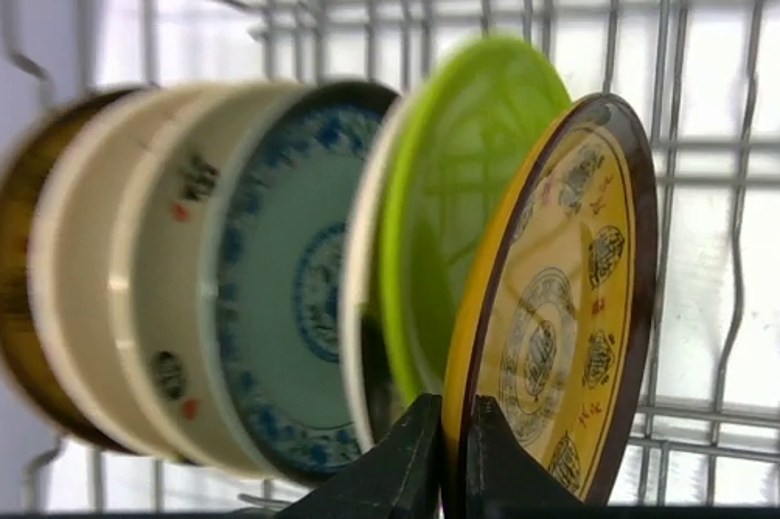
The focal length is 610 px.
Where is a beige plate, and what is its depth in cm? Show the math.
Position in the image: (173, 181)
Endpoints: (181, 452), (211, 94)
Span in pixels = √((211 - 181)² + (452 - 94)²) = 359 px
True span ≈ 11.2 cm
Distance from the camera = focal length · true span / span in pixels = 610 · 11.2 / 359 = 19.0 cm
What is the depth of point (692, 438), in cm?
27.5
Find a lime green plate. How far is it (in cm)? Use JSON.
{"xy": [484, 107], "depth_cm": 18.0}
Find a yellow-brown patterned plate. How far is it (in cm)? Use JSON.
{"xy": [11, 196], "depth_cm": 19.2}
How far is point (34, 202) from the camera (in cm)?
19.3
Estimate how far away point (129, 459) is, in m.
0.37
